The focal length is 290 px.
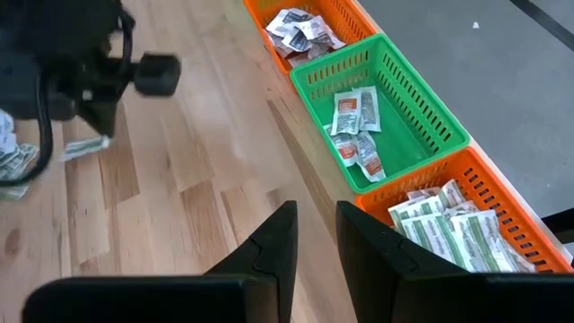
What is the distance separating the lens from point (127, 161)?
354mm

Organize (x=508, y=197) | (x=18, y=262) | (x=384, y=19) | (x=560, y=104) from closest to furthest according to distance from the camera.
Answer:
(x=508, y=197) < (x=18, y=262) < (x=560, y=104) < (x=384, y=19)

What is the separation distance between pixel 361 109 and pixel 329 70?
0.056m

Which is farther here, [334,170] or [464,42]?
[464,42]

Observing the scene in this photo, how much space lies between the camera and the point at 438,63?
1.376m

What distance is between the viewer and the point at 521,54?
1.340m

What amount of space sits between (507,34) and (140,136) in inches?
67.35

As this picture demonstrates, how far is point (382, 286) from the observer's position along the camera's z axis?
0.064 meters

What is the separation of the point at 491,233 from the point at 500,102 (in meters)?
1.302

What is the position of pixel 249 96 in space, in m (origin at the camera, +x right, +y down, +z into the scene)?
(-0.055, -0.083, 0.372)

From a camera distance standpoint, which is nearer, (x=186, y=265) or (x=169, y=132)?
(x=186, y=265)

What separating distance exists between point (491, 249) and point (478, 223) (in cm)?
2.1

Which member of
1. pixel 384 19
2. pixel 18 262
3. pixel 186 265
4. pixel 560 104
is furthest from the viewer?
pixel 384 19

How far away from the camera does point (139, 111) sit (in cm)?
38.5

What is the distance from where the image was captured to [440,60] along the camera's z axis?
1.381 m

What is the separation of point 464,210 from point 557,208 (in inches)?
44.74

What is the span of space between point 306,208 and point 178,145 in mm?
175

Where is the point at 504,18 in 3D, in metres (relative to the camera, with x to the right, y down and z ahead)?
(1.061, -0.716, 1.442)

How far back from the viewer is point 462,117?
1241 mm

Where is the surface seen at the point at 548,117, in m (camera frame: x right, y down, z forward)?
(1.059, -0.180, 1.193)

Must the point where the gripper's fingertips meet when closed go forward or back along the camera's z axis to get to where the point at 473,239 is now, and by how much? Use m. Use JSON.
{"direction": "forward", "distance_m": 0.120}

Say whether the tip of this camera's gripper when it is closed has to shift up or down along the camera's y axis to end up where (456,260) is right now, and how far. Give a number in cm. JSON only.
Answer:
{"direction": "down", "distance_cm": 5.8}

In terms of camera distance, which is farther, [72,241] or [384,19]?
[384,19]

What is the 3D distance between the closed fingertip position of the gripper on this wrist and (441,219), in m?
0.177

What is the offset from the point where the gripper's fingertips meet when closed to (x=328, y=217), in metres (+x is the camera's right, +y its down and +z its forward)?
(0.026, 0.038, 0.185)

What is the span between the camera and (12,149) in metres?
0.374

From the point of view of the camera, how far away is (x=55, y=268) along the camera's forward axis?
0.307 m
